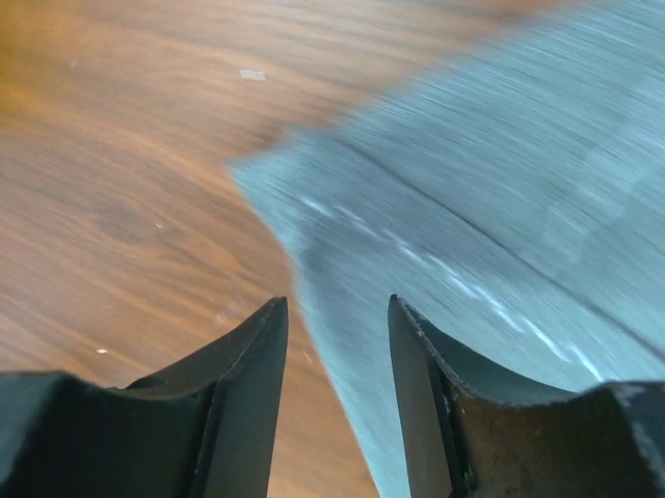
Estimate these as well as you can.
Input: Which one is more distant from the lens: point (546, 110) or point (294, 50)?
Options: point (294, 50) | point (546, 110)
Output: point (294, 50)
Input: How far does point (294, 50) sit from point (110, 327)?
Options: 18.8in | 10.4in
Output: 10.4in
Input: Need depth of point (462, 210) from the camera.
Options: 6.3in | 13.2in
Output: 6.3in
Input: am i right that point (540, 202) is further from camera than point (356, 300)
Options: Yes | No
Output: No
